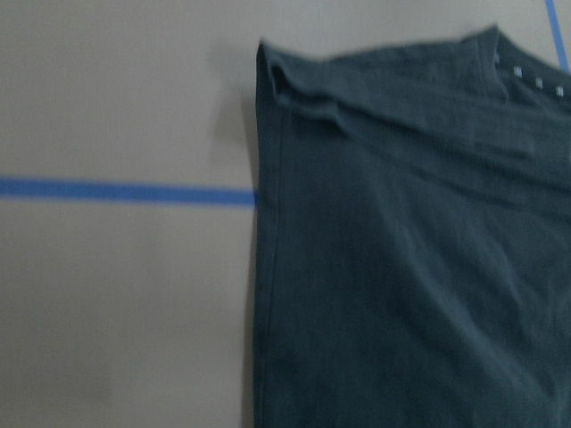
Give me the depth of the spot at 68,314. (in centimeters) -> The camera is 18.2 cm from the spot at 68,314.
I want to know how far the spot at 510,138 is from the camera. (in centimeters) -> About 27.7 cm from the camera.
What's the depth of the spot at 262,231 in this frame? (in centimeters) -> Looks like 21.8 cm.
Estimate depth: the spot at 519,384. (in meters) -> Estimated at 0.239 m.
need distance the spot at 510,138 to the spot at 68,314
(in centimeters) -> Roughly 28.0 cm in a straight line.
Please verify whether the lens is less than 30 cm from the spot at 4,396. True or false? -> True
